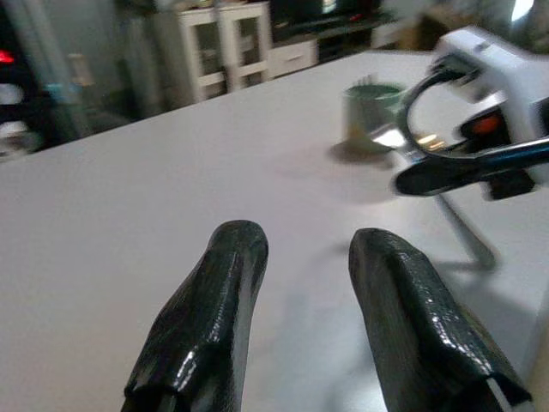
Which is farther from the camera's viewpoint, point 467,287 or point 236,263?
point 467,287

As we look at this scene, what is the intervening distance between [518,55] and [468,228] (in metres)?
0.15

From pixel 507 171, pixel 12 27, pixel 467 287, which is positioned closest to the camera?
pixel 507 171

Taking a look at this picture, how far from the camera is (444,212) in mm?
333

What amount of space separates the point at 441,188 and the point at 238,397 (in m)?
0.19

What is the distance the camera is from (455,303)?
64 millimetres

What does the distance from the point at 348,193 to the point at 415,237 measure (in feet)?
0.34

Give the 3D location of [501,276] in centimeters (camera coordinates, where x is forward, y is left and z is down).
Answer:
(26.1, -17.0, 5.4)

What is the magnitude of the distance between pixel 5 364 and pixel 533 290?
36.8cm

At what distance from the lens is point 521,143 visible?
0.19 m

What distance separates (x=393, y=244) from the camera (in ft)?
0.27

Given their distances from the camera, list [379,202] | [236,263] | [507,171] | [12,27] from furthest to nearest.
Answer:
[12,27] > [379,202] > [507,171] > [236,263]

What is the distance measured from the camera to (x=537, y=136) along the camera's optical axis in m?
0.19

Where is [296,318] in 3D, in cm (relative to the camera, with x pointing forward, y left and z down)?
(24.3, -1.3, 7.9)

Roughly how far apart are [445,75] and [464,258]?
15.3 centimetres

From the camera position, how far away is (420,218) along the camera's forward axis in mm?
331

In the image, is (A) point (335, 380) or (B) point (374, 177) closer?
(A) point (335, 380)

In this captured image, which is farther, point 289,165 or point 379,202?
point 289,165

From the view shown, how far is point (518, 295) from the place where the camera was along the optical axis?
0.24 metres

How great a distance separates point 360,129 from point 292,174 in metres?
0.12

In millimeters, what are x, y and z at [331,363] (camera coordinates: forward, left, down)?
(210, -33, 96)

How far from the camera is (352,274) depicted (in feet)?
0.36

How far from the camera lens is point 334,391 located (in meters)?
0.20
